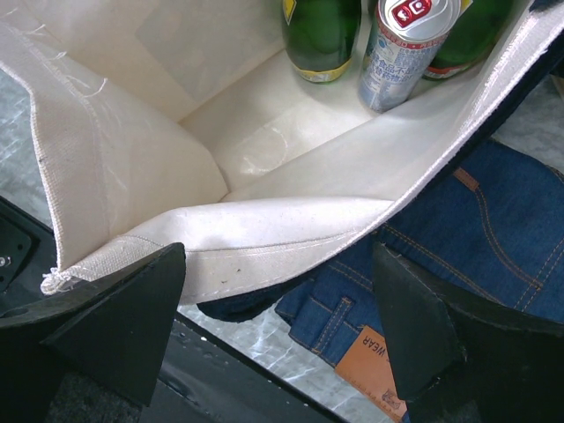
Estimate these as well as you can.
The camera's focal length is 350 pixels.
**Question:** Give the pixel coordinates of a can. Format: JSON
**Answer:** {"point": [401, 44]}

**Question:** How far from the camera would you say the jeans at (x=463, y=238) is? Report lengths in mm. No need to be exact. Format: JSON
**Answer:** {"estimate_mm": 310}

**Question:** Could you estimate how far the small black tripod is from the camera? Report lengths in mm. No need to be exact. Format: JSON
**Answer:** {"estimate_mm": null}

